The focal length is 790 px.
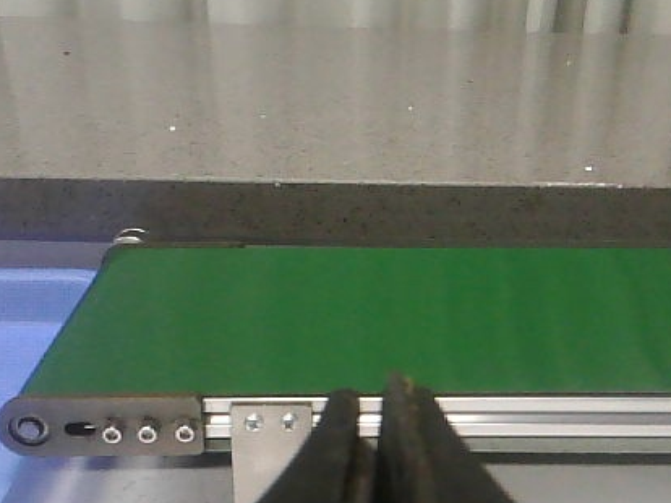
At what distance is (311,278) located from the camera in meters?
0.43

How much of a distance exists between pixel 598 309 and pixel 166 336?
0.698ft

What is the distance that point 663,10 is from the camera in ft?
3.62

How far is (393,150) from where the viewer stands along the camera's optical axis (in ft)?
1.87

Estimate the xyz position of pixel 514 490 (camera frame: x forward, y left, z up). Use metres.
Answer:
(0.376, -0.086, -0.115)

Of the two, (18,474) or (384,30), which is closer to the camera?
(18,474)

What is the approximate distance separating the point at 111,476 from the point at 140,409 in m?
0.08

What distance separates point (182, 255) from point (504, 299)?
0.18 metres

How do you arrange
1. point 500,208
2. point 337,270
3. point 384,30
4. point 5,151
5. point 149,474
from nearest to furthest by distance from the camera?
1. point 149,474
2. point 337,270
3. point 500,208
4. point 5,151
5. point 384,30

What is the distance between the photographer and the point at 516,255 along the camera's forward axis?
17.82 inches

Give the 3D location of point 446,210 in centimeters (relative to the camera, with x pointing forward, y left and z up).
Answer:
(50.7, -7.1, 2.7)

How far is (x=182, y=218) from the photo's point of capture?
1.685 ft

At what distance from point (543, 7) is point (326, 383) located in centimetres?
90.8

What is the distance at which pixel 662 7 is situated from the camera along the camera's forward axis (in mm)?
1103

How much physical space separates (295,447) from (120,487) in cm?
10.1

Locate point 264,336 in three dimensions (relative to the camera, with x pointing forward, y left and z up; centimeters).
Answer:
(37.5, 3.3, -4.0)

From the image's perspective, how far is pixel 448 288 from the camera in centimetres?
42.0

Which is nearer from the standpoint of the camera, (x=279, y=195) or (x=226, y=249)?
(x=226, y=249)

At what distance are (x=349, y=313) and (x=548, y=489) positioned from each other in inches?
5.04

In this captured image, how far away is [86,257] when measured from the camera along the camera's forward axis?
0.53 m

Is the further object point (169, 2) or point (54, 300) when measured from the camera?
point (169, 2)

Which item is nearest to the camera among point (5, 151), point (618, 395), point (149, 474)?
point (618, 395)

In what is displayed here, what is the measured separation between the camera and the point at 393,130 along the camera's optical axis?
2.019ft
